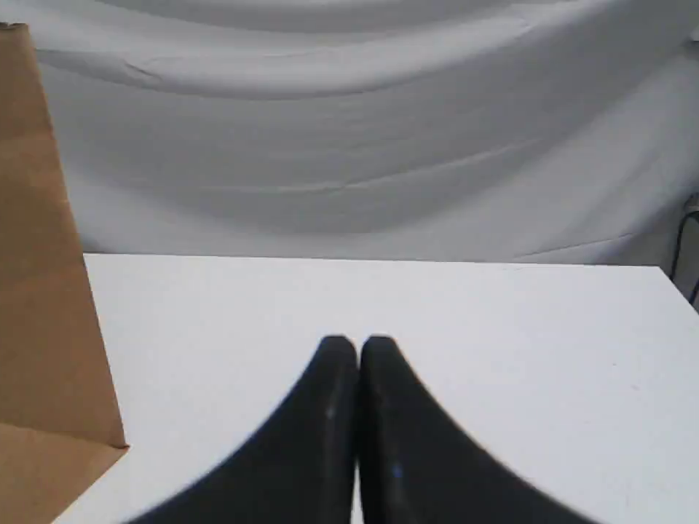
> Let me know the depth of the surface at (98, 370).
373 millimetres.
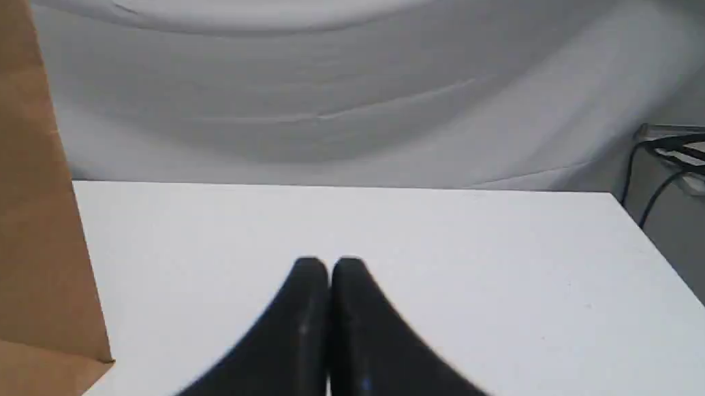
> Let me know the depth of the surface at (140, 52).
645 millimetres.
